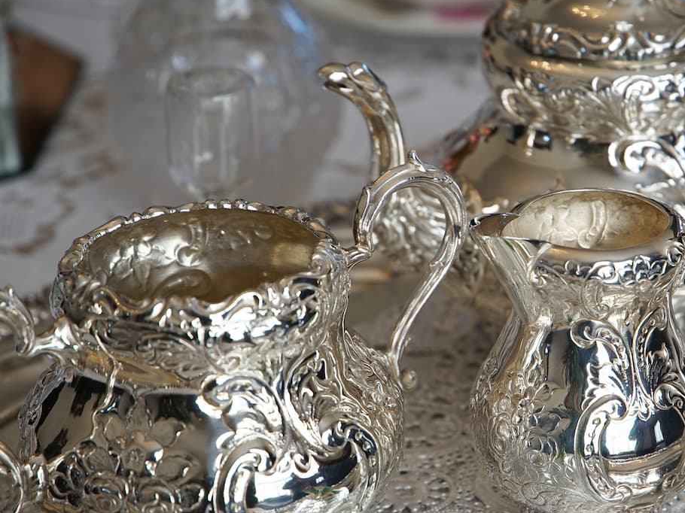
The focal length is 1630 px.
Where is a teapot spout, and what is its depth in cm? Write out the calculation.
Location: (371, 110)
Endpoints: (338, 62), (400, 165)
Apparent size = sqrt((400 - 338)^2 + (165 - 62)^2) = 120 px
Actual size ≈ 4.8 cm
Distance from the camera = focal length * actual size / apparent size = 1630 * 4.8 / 120 = 65.2 cm
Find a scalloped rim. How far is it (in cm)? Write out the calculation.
Location: (178, 302)
Endpoints: (56, 282), (331, 234)
Apparent size = sqrt((331 - 56)^2 + (282 - 234)^2) = 279 px
Actual size ≈ 9.6 cm
Distance from the camera = focal length * actual size / apparent size = 1630 * 9.6 / 279 = 56.1 cm
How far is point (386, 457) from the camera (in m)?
0.591
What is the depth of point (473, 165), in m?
0.688
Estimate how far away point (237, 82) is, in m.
0.838
